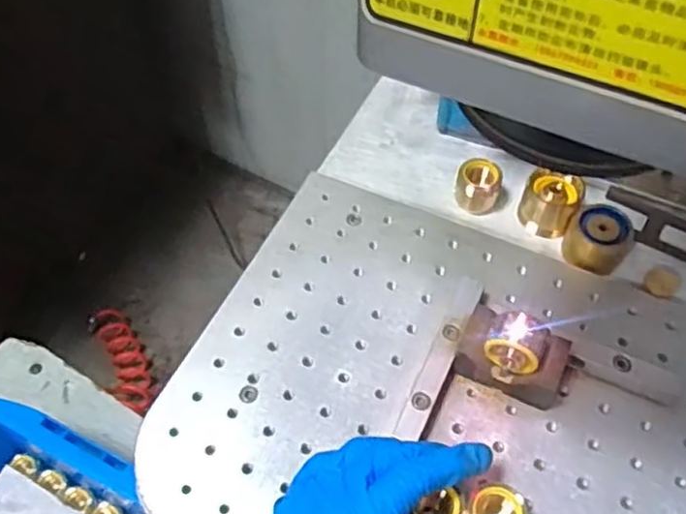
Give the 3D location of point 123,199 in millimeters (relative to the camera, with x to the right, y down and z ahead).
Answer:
(-388, -101, 1220)

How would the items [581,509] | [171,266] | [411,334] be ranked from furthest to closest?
[171,266], [411,334], [581,509]

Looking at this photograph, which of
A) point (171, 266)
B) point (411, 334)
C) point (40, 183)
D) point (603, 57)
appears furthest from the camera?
point (171, 266)

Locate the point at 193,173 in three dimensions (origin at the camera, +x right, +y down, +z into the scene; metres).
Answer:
(-0.285, -0.158, 1.313)

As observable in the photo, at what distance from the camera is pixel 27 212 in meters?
1.066

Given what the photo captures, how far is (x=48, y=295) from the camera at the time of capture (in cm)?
118.3

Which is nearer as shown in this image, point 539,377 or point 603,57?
point 603,57

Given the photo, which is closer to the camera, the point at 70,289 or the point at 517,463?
the point at 517,463

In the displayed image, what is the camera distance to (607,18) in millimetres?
145

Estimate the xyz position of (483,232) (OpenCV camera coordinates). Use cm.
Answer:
(10.1, -1.7, 49.5)

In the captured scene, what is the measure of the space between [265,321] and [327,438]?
0.089 meters

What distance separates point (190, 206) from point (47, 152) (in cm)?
33.9

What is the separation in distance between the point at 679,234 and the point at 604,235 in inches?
2.82

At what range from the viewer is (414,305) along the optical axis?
17.76 inches

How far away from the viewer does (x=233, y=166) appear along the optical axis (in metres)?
1.361

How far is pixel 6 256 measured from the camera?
1069 mm

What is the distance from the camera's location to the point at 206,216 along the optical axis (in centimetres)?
136.7

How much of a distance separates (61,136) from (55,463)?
0.574 meters

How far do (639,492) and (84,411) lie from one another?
589mm

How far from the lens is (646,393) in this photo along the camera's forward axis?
41.3 cm

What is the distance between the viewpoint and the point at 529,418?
409mm

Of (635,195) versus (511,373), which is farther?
(635,195)

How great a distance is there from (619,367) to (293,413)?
19.7 centimetres
